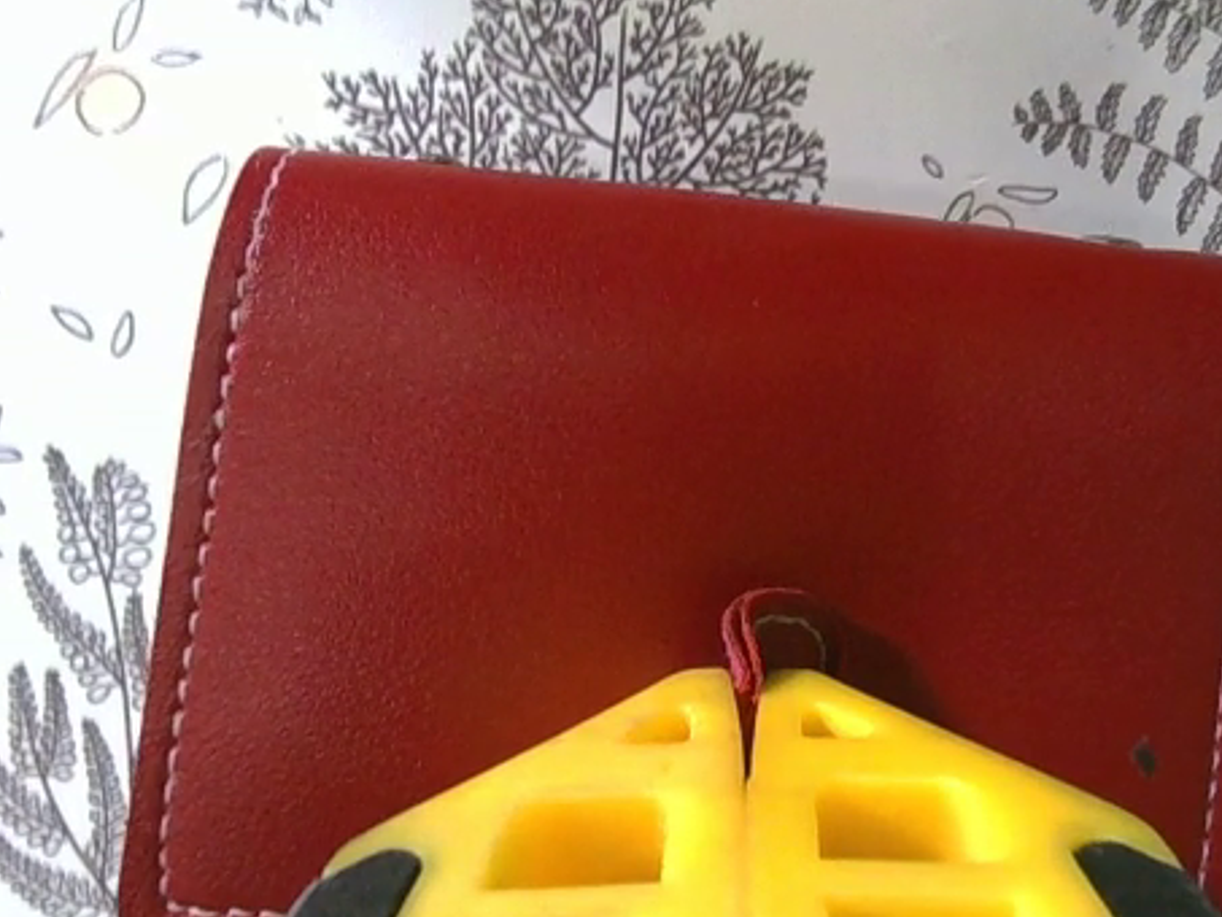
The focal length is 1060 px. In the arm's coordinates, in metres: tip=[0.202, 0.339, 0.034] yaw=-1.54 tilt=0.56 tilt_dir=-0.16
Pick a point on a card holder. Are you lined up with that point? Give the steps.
Card holder: pixel (673, 440)
Spot straight below the gripper: (718, 675)
Error right in the image ≈ -0.006 m
Error up in the image ≈ 0.025 m
Image right, in the arm's axes = (cos(yaw), sin(yaw)) = (cos(-1.54), sin(-1.54)) = (0.031, -1.000)
Image up, in the arm's axes = (-sin(yaw), cos(yaw)) = (1.000, 0.031)
Move = error right * image right + error up * image up = -0.006 * (0.031, -1.000) + 0.025 * (1.000, 0.031) = (0.025, 0.007) m
Target = tip + move = (0.202, 0.339) + (0.025, 0.007) = (0.227, 0.346) m
Distance to move = sqrt(0.025^2 + 0.007^2) = 0.026 m
Lined up (within 0.02 m)? 0.026 >= 0.02, so no
